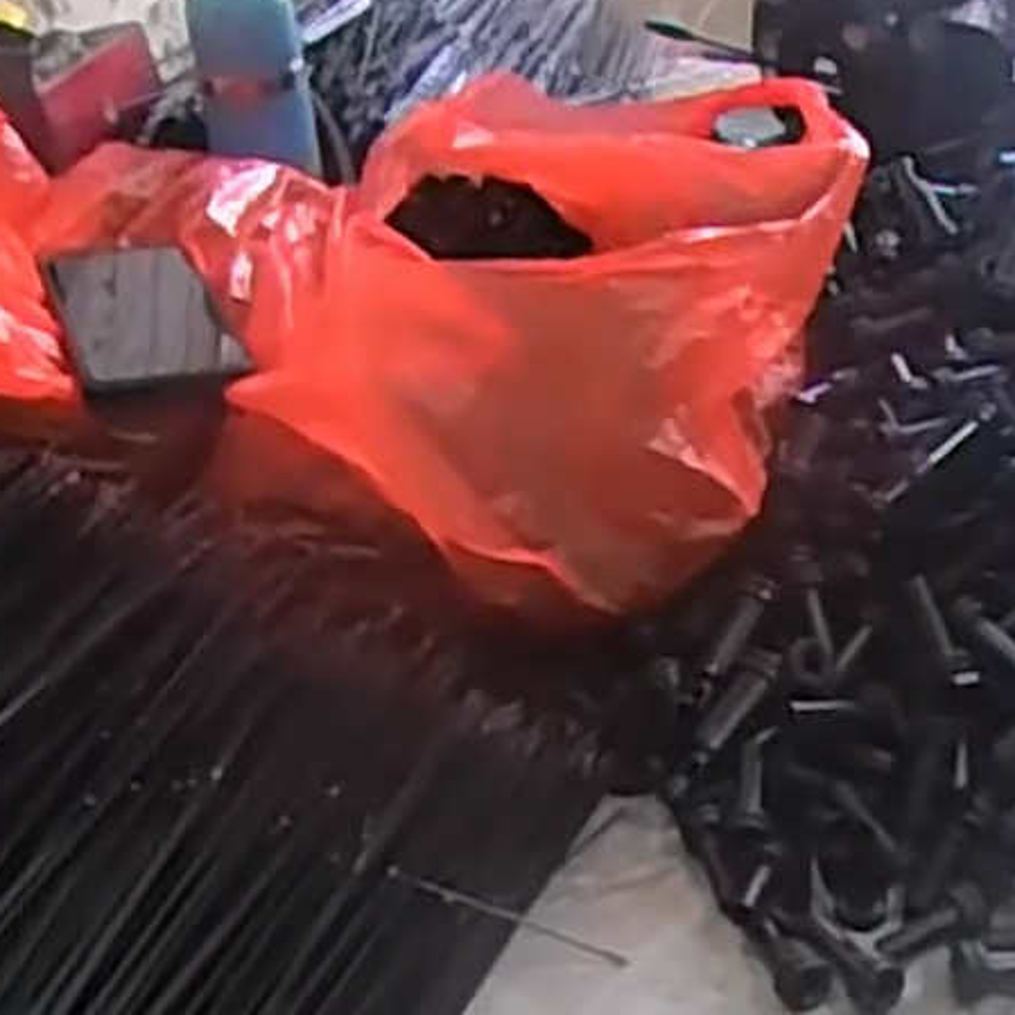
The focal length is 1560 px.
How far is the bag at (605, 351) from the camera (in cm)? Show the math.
Opposite edges: (229, 387), (788, 387)
True span ≈ 25.6 cm
Apparent span = 788 - 229 = 559 px
Depth = focal length × true span / apparent span = 1560 × 25.6 / 559 = 71.4 cm
